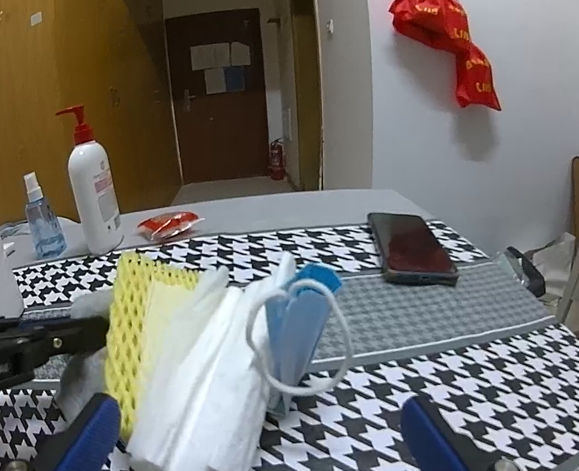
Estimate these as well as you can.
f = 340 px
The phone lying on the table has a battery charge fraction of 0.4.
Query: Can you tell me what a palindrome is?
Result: A palindrome is a word or phrase that reads the same forwards and backwards, such as 'level'.
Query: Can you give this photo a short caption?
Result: Cloths, a face mask and a phone on a table with a black and white patterned cover.
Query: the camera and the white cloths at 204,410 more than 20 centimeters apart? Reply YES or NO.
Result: NO
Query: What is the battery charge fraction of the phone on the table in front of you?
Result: 0.4
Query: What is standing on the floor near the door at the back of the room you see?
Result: a red fire extinguisher
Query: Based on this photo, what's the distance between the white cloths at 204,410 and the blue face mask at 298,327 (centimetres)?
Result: about 5.5 centimeters
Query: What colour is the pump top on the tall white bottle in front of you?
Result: red
